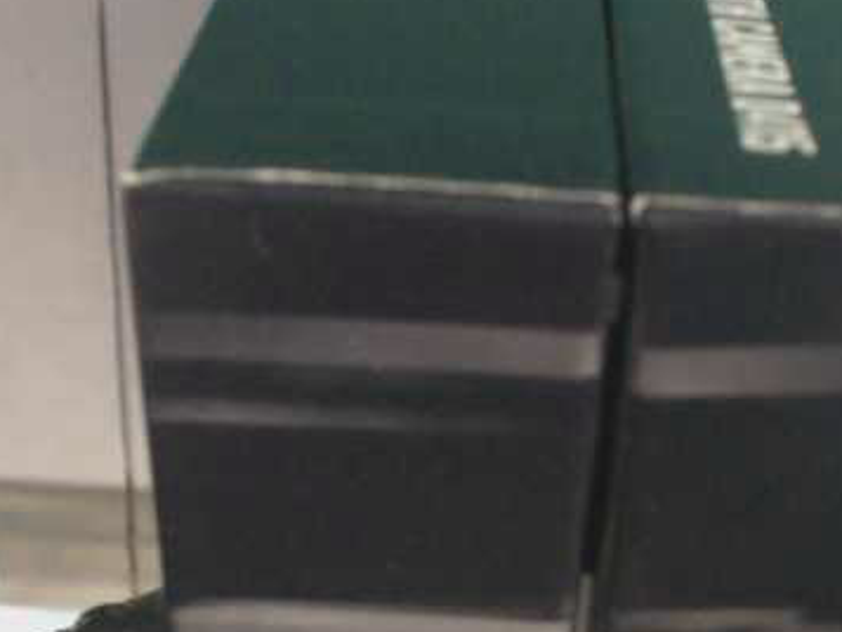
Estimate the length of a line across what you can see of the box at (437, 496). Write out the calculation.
Physical span ~ 3.1 cm
Edges: (159, 496), (590, 496)
Span in the image = 590 - 159 = 431 px
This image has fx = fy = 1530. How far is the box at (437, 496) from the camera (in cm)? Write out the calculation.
Depth = focal length * physical span / span in the image = 1530 * 3.1 / 431 = 11.0 cm
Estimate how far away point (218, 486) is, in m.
0.108
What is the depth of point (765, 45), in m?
0.112
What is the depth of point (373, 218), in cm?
9.5
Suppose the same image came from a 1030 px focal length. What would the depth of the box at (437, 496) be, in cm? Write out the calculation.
Depth = focal length * physical span / span in the image = 1030 * 3.1 / 431 = 7.4 cm
